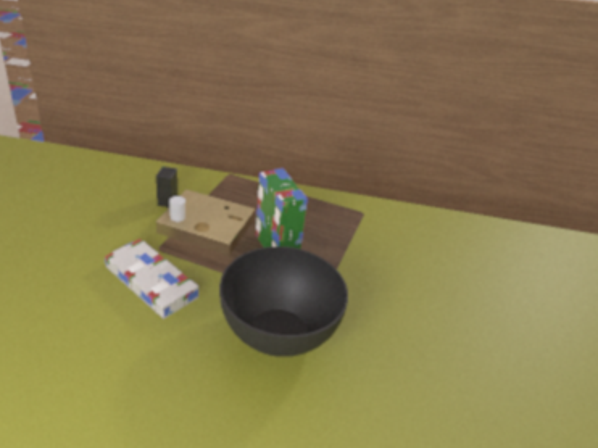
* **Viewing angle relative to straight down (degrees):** 53
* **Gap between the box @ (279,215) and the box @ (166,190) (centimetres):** 14.9
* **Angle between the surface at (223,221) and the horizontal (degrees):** 1
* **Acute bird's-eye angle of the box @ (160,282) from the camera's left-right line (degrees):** 42
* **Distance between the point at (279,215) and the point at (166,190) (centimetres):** 22.3
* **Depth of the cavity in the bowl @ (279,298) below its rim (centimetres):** 7.3
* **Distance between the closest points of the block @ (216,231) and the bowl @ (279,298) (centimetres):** 8.8
